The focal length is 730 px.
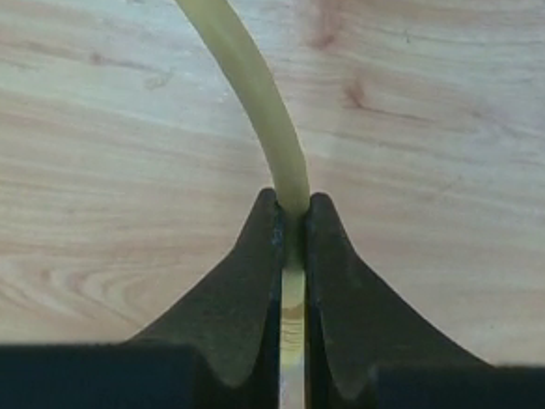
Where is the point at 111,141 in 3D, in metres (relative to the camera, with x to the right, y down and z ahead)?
(-0.049, -0.020, 0.225)

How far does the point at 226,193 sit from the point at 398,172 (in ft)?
0.176

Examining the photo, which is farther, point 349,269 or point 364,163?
point 364,163

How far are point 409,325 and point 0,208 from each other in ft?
0.615

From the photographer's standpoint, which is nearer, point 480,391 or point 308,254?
point 480,391

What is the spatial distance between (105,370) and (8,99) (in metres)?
0.205

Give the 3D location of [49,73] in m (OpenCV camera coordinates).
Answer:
(-0.066, -0.039, 0.217)

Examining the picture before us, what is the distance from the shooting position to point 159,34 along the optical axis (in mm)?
207

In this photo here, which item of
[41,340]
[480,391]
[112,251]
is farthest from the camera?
[41,340]

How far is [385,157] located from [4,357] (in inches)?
7.47

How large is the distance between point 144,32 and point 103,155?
43 mm

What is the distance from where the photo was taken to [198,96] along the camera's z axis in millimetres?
215

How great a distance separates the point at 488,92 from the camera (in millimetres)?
204

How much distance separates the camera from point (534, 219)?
22.3 centimetres

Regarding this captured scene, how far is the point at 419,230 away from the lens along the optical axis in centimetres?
22.9

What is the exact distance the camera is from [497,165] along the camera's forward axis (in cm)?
21.5

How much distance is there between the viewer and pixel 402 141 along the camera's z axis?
21.5 centimetres

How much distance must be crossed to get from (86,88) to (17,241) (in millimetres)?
62

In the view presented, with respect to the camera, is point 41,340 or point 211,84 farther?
point 41,340

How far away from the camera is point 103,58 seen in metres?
0.212

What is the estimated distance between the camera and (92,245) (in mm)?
245

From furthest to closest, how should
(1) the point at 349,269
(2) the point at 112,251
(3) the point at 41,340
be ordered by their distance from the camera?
(3) the point at 41,340 > (2) the point at 112,251 > (1) the point at 349,269

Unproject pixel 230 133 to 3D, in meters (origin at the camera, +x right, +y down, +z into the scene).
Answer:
(-0.013, -0.022, 0.220)
